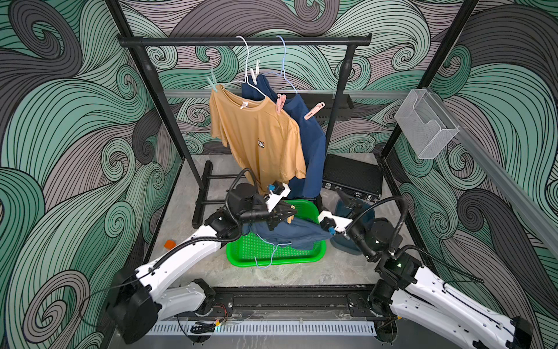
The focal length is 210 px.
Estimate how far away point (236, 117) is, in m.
0.780
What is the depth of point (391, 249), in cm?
47.6
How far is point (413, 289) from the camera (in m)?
0.497
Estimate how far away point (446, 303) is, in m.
0.461
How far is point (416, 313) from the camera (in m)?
0.574
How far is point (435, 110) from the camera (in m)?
0.855
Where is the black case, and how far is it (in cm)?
(364, 182), 103.3 cm
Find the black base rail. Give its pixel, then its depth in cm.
(253, 302), 76.6 cm
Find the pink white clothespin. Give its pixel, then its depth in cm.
(311, 112), 59.6 cm
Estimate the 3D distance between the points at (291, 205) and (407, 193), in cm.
73.8
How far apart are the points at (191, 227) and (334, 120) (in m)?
0.749
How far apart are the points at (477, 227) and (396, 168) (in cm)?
49.8
